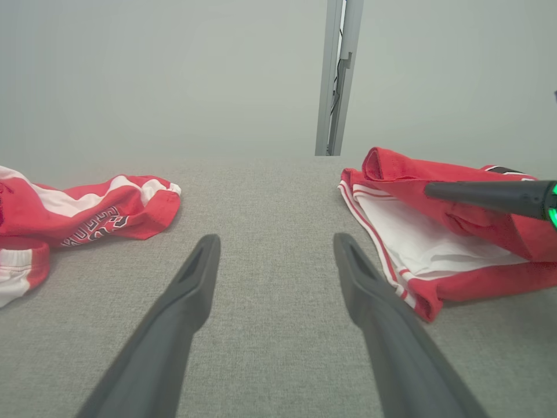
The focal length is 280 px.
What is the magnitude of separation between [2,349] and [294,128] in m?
0.679

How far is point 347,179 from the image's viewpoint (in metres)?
0.328

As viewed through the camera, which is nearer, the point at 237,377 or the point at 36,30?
the point at 237,377

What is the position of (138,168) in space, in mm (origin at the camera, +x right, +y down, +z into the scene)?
(-216, -63, 446)

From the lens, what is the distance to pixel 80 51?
651mm

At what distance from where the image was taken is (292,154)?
78.4 centimetres

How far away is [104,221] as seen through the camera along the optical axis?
0.272 m

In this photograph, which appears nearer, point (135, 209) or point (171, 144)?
point (135, 209)

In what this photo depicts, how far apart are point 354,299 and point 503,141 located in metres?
0.920

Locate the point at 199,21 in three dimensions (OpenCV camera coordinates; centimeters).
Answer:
(-17.0, -40.3, 62.4)

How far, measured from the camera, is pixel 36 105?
711 millimetres

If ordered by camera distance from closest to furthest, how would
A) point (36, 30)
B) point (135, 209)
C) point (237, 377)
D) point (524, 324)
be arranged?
1. point (237, 377)
2. point (524, 324)
3. point (135, 209)
4. point (36, 30)

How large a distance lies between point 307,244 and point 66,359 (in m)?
0.201

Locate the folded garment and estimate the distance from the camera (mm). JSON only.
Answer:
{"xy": [433, 243], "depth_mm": 246}

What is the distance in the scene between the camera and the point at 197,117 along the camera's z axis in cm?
73.1

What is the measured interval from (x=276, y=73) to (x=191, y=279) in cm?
68.8

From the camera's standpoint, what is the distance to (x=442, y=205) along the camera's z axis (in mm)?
230

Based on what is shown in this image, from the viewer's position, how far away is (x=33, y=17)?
612 mm
